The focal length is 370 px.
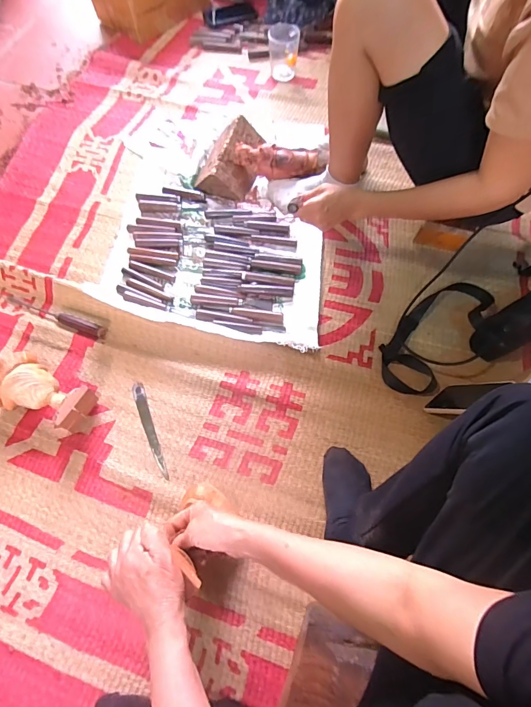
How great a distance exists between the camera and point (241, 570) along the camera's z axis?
0.61 metres

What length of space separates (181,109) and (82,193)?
36.1 cm

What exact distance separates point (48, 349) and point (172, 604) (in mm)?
565

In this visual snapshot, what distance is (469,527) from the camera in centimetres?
36.5

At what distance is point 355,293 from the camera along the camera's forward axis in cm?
80.7

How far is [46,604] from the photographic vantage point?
23.22 inches

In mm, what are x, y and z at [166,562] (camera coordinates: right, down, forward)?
(-116, 244, 436)

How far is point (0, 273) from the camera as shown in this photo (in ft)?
2.62

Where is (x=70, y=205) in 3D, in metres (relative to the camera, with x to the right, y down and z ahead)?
(-0.468, -0.355, 0.897)

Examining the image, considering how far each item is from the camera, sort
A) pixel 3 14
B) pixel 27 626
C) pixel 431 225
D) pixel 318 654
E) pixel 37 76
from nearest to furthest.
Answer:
1. pixel 318 654
2. pixel 27 626
3. pixel 431 225
4. pixel 37 76
5. pixel 3 14

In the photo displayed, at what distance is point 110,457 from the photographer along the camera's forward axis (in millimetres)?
684

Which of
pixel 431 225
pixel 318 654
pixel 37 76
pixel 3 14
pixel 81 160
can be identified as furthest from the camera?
pixel 3 14

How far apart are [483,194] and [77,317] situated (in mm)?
778

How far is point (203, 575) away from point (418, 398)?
1.610 ft

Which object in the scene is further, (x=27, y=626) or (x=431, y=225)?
(x=431, y=225)

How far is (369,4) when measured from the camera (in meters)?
0.47

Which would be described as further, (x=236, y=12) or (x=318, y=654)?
(x=236, y=12)

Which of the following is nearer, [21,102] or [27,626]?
[27,626]

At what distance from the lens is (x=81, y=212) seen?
35.10 inches

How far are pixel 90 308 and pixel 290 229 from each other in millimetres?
476

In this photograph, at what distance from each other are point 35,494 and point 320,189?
73.8cm

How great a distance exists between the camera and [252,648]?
0.57m

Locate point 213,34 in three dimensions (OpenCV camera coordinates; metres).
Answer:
(-0.154, -0.945, 1.103)
